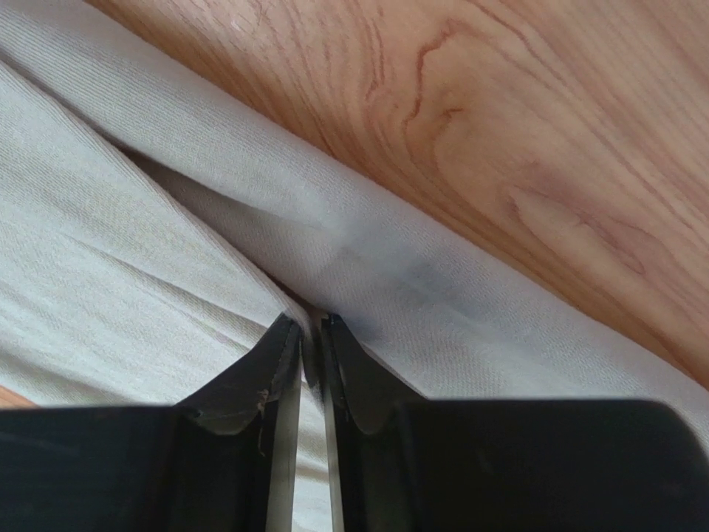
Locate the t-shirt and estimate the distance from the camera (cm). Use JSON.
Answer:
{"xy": [10, 221], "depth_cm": 14.7}

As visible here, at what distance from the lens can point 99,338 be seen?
0.178 metres

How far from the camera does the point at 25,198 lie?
0.134 metres

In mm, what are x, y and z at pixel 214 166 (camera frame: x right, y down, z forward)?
(-35, -25, 115)

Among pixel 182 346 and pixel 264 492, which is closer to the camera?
pixel 264 492

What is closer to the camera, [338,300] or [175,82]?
[175,82]

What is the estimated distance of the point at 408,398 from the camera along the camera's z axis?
83mm

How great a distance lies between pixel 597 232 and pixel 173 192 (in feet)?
0.385

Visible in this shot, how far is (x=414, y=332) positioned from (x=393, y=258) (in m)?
0.030

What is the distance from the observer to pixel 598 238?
13.6 centimetres

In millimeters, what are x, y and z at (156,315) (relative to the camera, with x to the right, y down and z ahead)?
(-71, 18, 165)

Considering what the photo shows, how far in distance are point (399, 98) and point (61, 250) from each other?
12.1cm

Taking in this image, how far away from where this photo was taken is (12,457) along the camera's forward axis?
0.099 feet

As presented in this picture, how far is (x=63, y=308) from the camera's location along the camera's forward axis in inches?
6.68

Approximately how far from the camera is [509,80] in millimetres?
114

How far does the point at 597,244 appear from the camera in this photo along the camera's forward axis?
0.451 feet

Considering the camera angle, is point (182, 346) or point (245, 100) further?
point (182, 346)

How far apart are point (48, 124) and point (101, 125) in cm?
1.6
